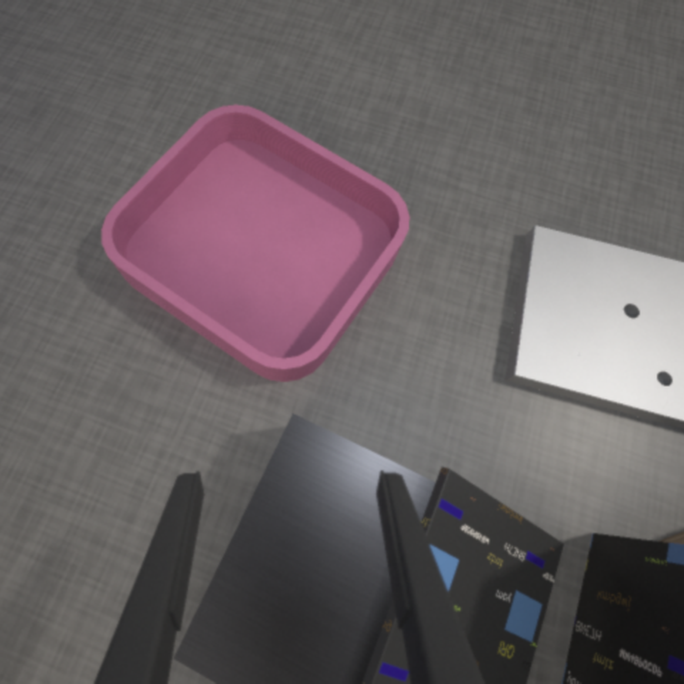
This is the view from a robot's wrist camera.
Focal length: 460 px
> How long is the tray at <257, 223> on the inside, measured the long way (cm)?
14 cm.
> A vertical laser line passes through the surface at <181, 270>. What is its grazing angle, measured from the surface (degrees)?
90°.
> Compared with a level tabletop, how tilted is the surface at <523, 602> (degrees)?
32°.
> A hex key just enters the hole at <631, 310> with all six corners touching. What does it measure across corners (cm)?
1 cm.
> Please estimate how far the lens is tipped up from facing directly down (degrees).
19°.
